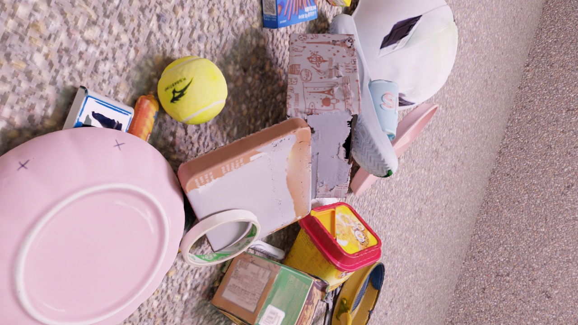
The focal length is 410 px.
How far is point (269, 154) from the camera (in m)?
0.409
